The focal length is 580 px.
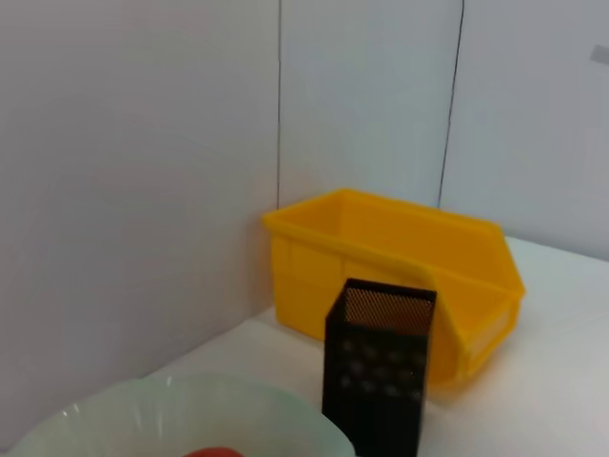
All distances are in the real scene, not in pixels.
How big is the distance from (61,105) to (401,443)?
0.332 m

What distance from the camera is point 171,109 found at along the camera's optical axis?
465mm

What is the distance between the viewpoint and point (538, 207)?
2.798ft

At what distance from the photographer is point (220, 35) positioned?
1.594 feet

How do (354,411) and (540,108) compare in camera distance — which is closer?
(354,411)

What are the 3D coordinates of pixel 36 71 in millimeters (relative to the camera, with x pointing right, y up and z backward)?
(-168, 102, -376)

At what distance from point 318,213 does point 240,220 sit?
0.097 m

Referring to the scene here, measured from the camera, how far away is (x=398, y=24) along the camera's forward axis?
2.326ft

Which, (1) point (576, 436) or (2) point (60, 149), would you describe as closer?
(2) point (60, 149)

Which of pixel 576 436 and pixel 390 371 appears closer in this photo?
pixel 390 371

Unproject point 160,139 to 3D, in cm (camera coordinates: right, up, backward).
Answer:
(-11.0, 7.3, -46.3)

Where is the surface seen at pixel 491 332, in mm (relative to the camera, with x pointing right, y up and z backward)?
(171, -90, -516)

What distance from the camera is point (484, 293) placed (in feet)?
1.861

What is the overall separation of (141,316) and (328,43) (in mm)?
335

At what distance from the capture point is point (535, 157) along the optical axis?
0.835 m

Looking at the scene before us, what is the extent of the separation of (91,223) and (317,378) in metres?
0.239

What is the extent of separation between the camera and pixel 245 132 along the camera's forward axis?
1.773 ft

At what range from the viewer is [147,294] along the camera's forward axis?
49.5 centimetres

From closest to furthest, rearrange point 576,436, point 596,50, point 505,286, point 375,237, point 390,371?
1. point 390,371
2. point 576,436
3. point 505,286
4. point 375,237
5. point 596,50

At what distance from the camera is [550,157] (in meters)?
0.824

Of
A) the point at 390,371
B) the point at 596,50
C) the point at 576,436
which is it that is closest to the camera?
the point at 390,371

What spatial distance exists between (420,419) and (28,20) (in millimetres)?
367

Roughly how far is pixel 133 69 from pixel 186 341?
254mm
